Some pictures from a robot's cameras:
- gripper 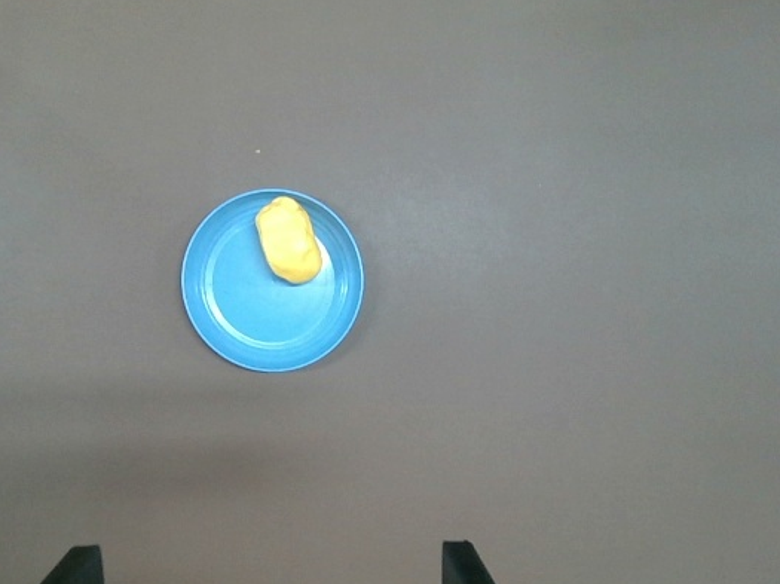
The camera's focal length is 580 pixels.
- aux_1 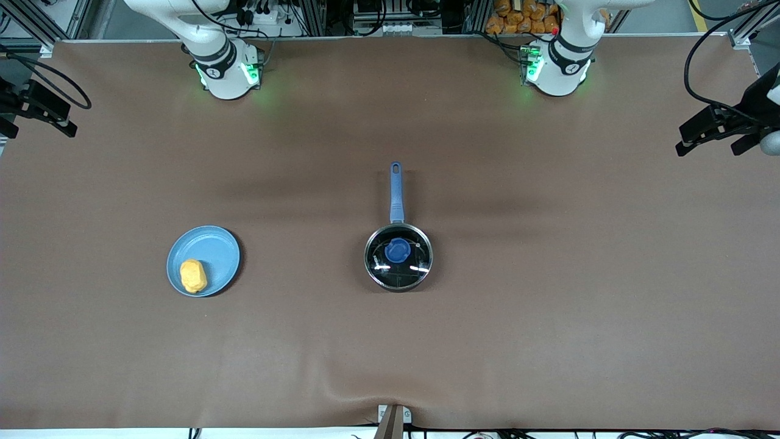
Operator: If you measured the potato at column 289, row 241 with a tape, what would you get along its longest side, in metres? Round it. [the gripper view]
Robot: 0.09 m
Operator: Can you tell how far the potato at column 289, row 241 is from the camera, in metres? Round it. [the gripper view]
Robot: 0.59 m
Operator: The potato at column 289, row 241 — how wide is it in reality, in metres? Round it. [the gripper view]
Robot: 0.06 m
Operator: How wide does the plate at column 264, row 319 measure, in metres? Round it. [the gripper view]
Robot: 0.20 m
